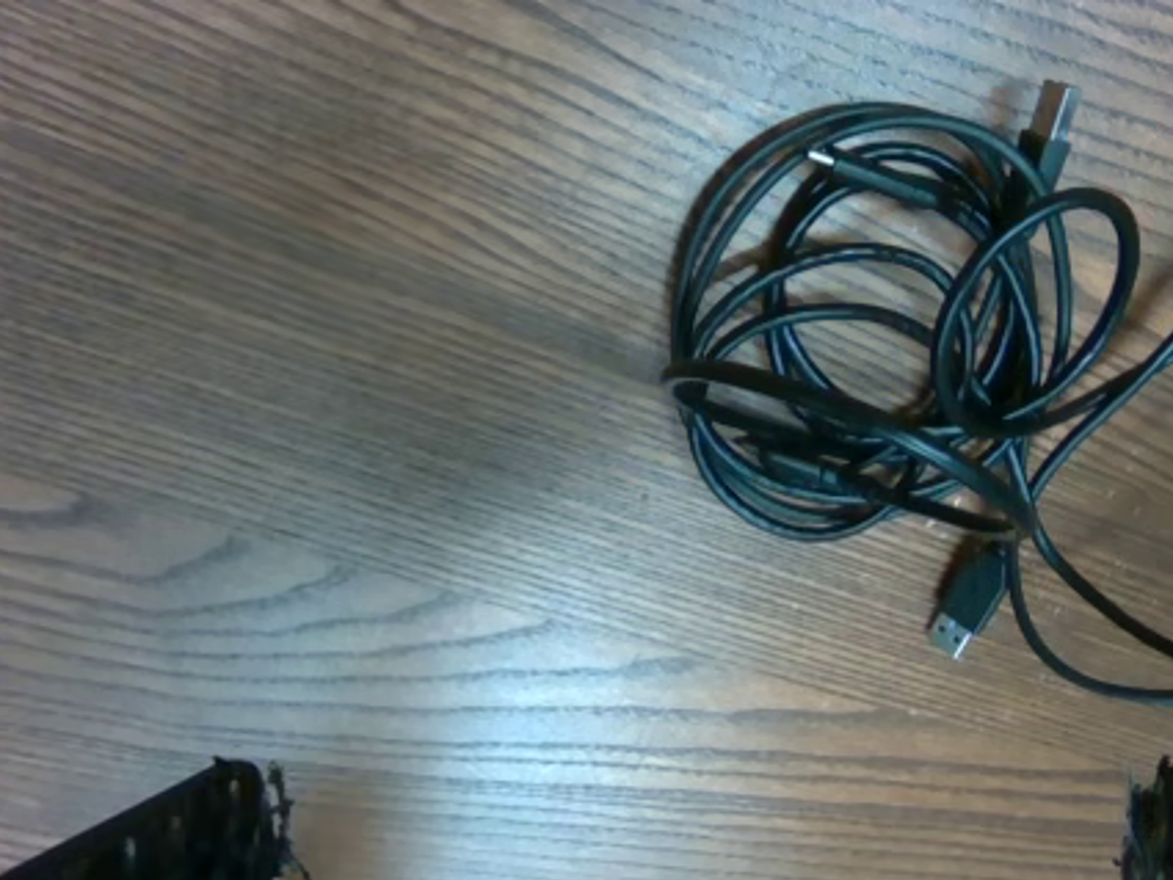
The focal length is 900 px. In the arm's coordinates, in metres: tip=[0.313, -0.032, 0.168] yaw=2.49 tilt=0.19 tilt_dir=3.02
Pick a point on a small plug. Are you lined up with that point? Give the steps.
Small plug: at (981, 575)
Spot straight below the gripper: (614, 398)
Gap right in the picture ~ 0.118 m
Gap up in the picture ~ -0.061 m
Picture right, in the arm's axes = (cos(yaw), sin(yaw)) = (cos(2.49), sin(2.49)) = (-0.795, 0.606)
Picture up, in the arm's axes = (-sin(yaw), cos(yaw)) = (-0.606, -0.795)
Move = gap right * picture right + gap up * picture up = 0.118 * (-0.795, 0.606) + (-0.061) * (-0.606, -0.795) = (-0.057, 0.120) m
Target = tip + move = (0.313, -0.032) + (-0.057, 0.120) = (0.256, 0.088) m
Length of the move = sqrt((-0.057)**2 + 0.120**2) = 0.133 m
Lined up (within 0.02 m)? 0.133 >= 0.02, so no
